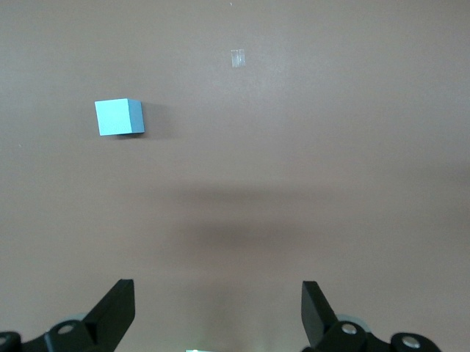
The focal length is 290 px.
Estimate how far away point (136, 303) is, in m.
0.643
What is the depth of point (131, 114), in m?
0.506
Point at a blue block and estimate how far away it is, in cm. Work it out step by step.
Location: (120, 116)
Opposite edges: (98, 119), (141, 114)
Apparent span = √((141 − 98)² + (119 − 114)²) = 43 px
Actual span ≈ 7.7 cm
Distance from the camera = focal length × actual span / apparent span = 290 × 7.7 / 43 = 51.9 cm
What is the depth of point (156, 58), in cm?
53.4
